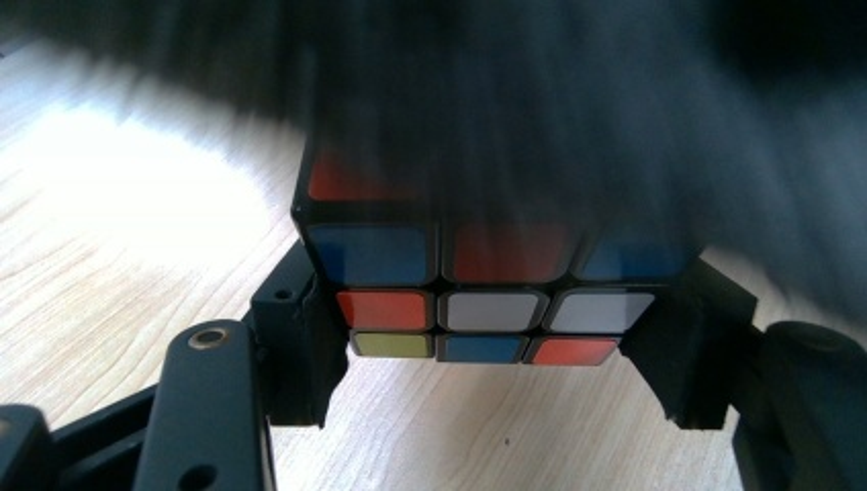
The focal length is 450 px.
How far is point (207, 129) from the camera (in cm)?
26.7
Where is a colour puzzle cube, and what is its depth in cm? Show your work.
Position in the image: (465, 287)
Endpoints: (305, 241), (633, 323)
Apparent span = √((633 - 305)² + (323 - 241)²) = 338 px
Actual span ≈ 6.4 cm
Depth = focal length · actual span / apparent span = 450 · 6.4 / 338 = 8.5 cm
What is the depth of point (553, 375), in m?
0.16
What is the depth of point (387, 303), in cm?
8.4
